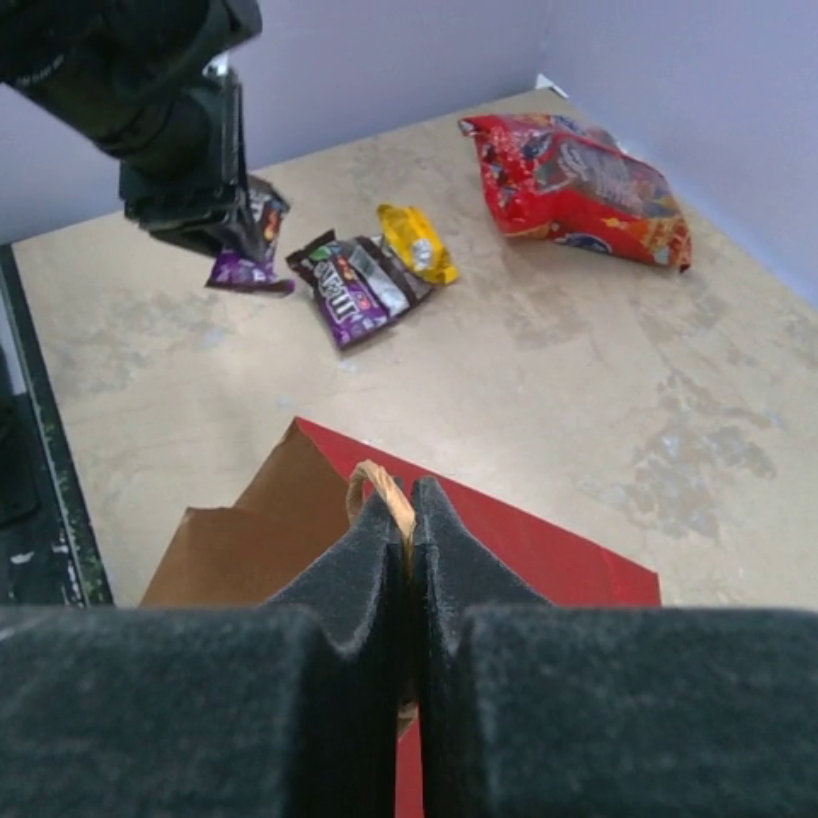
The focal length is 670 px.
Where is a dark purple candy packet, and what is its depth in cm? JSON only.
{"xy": [241, 273], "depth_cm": 46.0}
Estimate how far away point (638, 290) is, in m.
0.683
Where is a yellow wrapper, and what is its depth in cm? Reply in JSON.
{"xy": [411, 237], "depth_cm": 67.6}
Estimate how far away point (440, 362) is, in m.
0.625
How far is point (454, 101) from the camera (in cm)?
87.1
